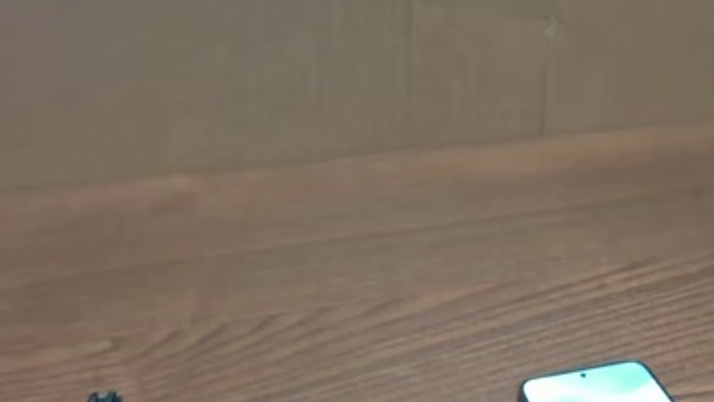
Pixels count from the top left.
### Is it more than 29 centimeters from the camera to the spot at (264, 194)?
yep

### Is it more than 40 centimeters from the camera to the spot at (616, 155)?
yep

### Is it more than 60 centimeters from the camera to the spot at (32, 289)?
nope

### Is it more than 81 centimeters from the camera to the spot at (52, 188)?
nope

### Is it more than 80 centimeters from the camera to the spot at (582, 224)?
nope

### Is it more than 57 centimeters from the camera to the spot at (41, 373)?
nope

